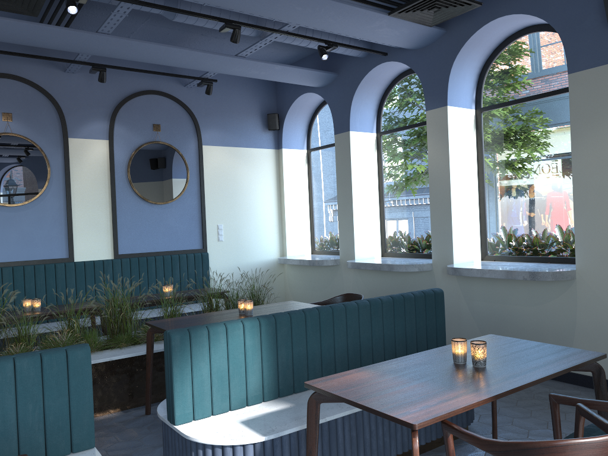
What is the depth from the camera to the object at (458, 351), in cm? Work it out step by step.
Opposite edges: (459, 337), (459, 364)
True size parallel to the image plane: about 13.6 cm
Apparent size = 364 - 337 = 27 px
Focal length: about 530 px
Distance = focal length * true size / apparent size = 530 * 13.6 / 27 = 267.0 cm
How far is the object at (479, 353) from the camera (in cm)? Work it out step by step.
Opposite edges: (478, 340), (479, 368)
True size parallel to the image plane: about 13.8 cm
Apparent size = sqrt((479 - 478)^2 + (368 - 340)^2) = 28 px
Distance = focal length * true size / apparent size = 530 * 13.8 / 28 = 261.2 cm
